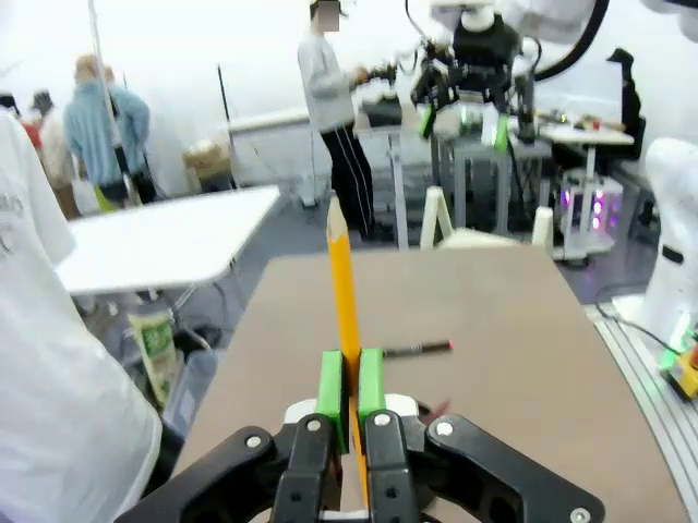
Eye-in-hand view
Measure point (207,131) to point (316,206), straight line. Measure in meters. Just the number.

1.72

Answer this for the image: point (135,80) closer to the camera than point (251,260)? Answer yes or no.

No

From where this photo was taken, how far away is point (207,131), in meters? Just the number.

4.14

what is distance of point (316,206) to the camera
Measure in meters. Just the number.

3.65

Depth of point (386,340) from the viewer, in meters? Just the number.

0.60

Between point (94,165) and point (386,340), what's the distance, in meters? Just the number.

2.63

